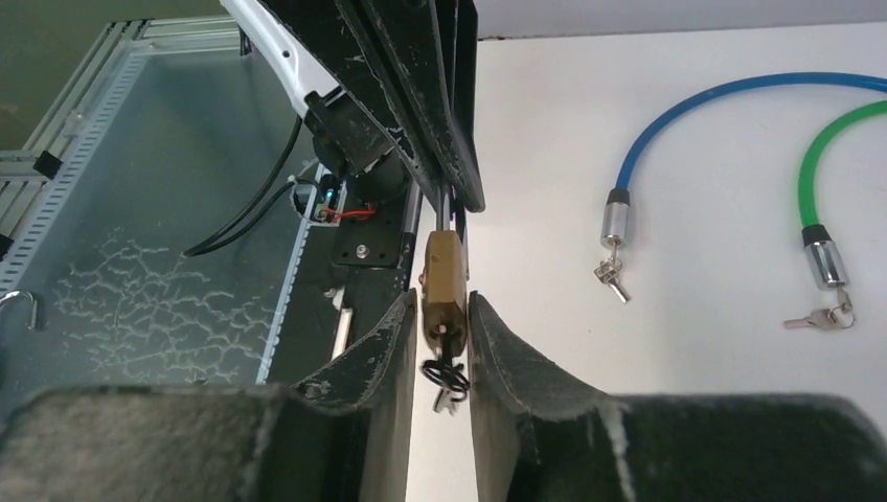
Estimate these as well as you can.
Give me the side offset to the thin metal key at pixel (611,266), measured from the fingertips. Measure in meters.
0.156 m to the right.
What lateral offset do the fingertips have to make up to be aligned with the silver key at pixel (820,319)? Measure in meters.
0.319 m to the right, approximately.
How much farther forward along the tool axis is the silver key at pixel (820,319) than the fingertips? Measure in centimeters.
About 11.1 cm, forward only.
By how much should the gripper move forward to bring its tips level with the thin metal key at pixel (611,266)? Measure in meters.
0.174 m.
